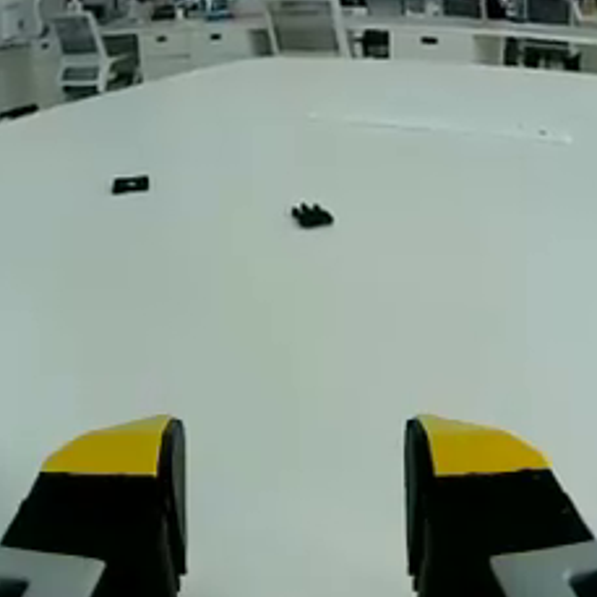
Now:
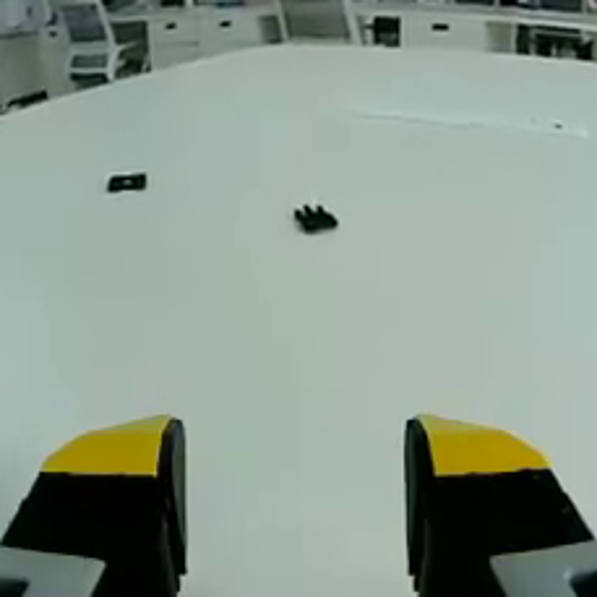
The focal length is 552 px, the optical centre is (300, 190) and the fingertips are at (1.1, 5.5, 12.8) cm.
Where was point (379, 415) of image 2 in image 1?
[376, 416]
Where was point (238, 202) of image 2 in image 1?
[235, 207]
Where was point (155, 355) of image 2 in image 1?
[152, 358]
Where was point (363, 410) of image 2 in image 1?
[361, 412]
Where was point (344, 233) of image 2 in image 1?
[338, 234]
